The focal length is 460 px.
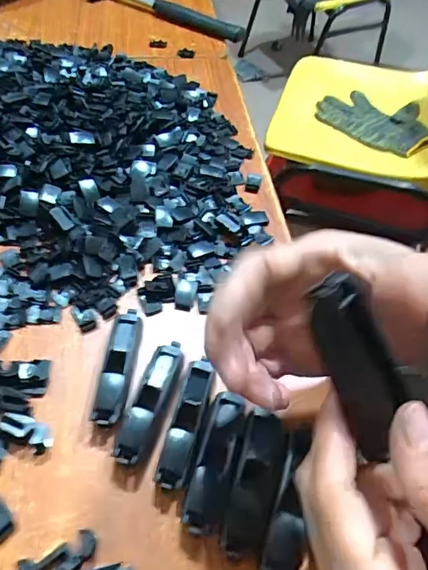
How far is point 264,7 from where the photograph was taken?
1877 millimetres

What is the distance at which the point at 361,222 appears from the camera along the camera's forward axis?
78.3 cm

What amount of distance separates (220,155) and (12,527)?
30.0 cm

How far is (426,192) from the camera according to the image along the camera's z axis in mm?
723

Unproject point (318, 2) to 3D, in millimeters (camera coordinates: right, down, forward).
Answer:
(342, -935, 1477)

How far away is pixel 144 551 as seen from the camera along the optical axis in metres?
0.221

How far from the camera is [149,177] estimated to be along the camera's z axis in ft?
1.163

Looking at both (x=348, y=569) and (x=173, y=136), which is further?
(x=173, y=136)

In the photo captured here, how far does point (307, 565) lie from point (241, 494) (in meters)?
0.041

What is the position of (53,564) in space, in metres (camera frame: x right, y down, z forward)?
(-0.070, 0.120, 0.205)

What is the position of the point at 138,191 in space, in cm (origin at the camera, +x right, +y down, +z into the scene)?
(-5.9, -7.3, 34.6)

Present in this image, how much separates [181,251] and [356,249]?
148 millimetres

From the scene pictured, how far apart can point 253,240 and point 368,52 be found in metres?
1.828

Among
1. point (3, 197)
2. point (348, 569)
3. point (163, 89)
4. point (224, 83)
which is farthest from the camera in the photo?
point (224, 83)

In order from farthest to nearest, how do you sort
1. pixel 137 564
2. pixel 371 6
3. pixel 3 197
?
pixel 371 6, pixel 3 197, pixel 137 564

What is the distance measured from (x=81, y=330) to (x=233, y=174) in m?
0.184

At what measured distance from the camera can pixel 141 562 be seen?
0.714 feet

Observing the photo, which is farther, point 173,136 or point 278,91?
point 278,91

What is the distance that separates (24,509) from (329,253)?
0.187m

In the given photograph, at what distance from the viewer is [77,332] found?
281 mm

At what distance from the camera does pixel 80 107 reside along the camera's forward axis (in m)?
0.373

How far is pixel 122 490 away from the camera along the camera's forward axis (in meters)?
0.235

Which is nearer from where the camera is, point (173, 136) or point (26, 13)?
point (173, 136)
